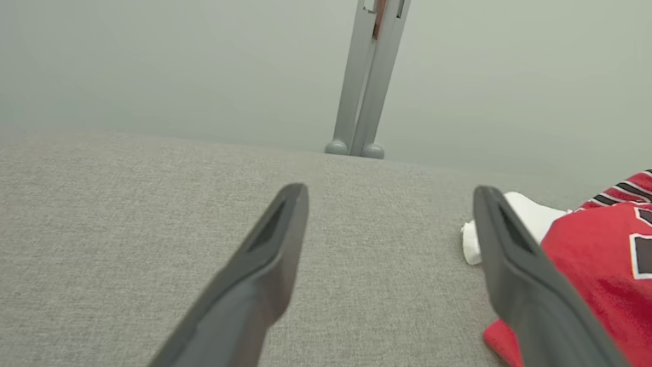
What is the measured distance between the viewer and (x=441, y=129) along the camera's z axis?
0.759 m

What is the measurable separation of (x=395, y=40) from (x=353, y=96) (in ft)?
0.380

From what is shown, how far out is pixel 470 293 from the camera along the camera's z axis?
0.276 meters

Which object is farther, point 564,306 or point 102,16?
point 102,16

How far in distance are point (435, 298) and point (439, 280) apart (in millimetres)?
19

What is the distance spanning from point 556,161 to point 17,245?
871mm

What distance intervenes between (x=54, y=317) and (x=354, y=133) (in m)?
0.580

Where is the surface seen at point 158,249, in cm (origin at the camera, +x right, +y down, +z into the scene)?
(-10.5, 4.2, 27.6)

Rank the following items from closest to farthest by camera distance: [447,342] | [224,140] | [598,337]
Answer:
1. [598,337]
2. [447,342]
3. [224,140]

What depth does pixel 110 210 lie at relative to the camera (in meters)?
0.303

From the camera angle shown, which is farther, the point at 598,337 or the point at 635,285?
the point at 635,285

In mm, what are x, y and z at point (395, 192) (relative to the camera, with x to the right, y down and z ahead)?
(65, 8, 384)

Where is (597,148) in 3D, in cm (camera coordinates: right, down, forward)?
(57.5, -7.4, 81.5)

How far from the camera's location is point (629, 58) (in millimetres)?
711

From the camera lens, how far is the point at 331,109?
719 millimetres

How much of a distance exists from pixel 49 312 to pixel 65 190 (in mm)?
115

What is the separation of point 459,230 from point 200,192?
211 millimetres

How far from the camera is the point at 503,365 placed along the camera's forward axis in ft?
0.758

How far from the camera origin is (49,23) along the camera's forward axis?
2.009ft

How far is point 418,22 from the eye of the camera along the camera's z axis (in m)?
0.651

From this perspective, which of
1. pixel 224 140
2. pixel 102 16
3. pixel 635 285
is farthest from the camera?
pixel 224 140

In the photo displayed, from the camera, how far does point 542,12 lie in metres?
0.655

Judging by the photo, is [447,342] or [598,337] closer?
[598,337]
